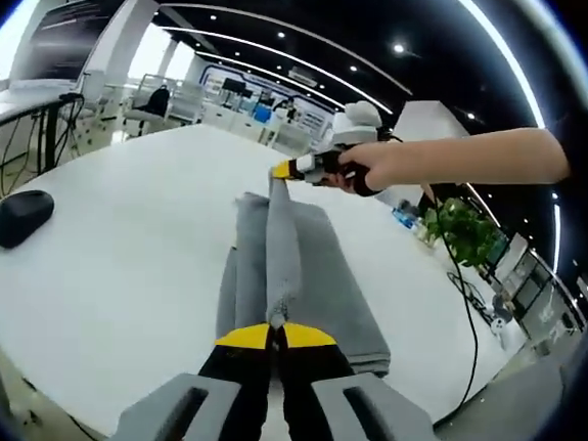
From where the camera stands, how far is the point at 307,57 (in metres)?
4.186

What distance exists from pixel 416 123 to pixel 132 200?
4.254 meters

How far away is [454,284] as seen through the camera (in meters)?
0.604

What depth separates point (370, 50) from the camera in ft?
9.046

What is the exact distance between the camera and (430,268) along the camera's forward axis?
612 mm

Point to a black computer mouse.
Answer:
[21,217]

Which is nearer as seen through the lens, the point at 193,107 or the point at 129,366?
the point at 129,366

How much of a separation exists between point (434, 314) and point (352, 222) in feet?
1.123

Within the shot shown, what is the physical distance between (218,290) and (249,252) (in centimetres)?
7.1

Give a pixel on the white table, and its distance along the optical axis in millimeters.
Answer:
(139, 253), 179 millimeters

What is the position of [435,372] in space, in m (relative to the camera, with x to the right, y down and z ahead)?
(0.207, 0.216, 0.202)

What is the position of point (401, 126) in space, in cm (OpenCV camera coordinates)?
(214.2, -186.9, 363.5)

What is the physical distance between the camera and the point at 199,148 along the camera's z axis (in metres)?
0.576

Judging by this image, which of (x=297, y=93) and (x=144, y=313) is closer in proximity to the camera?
(x=144, y=313)

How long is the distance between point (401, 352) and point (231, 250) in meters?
0.262

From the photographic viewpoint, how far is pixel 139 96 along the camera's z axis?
183.5cm

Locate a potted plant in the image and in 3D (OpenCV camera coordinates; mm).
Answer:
[461, 227], at (699, 25, 702)

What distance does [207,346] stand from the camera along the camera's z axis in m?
0.139

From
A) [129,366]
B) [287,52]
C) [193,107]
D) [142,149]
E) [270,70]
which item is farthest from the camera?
[270,70]

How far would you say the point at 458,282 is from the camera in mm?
661

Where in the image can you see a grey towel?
[313,273]
